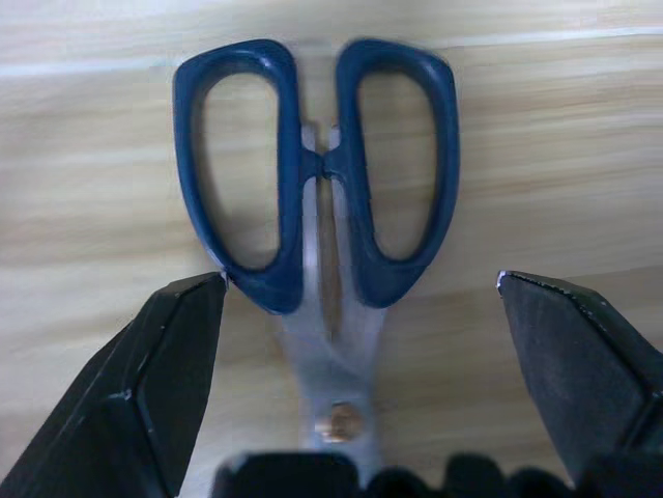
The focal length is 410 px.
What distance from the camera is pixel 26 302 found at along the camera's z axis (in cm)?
11.4

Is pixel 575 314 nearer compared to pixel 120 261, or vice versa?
pixel 575 314

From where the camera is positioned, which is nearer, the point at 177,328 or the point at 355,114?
the point at 177,328

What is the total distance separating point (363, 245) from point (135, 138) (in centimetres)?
7.7

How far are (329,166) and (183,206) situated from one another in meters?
0.045

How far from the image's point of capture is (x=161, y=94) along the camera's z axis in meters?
0.126

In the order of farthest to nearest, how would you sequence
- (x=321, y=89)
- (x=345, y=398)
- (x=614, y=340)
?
1. (x=321, y=89)
2. (x=345, y=398)
3. (x=614, y=340)

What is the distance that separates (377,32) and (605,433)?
12.8cm

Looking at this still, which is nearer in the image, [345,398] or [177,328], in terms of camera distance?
[177,328]

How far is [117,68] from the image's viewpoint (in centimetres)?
12.7

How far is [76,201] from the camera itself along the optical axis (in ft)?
0.391

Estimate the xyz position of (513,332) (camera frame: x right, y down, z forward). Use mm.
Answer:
(44, 19, 98)

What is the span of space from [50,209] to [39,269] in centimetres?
1.8

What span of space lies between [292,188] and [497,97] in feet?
0.250

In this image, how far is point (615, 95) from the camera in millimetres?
139

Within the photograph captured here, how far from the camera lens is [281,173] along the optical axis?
11.9 cm

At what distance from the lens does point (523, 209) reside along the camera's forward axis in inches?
5.03

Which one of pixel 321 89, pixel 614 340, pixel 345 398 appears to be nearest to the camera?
pixel 614 340

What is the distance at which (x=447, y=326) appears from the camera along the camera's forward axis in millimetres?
116

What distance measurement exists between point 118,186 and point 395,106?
0.289ft

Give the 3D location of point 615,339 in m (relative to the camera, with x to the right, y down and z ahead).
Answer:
(0.048, 0.015, 0.068)

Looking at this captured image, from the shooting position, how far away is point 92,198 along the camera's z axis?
0.120m

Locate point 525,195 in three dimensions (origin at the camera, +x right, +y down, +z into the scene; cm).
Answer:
(6.2, -1.8, 12.9)
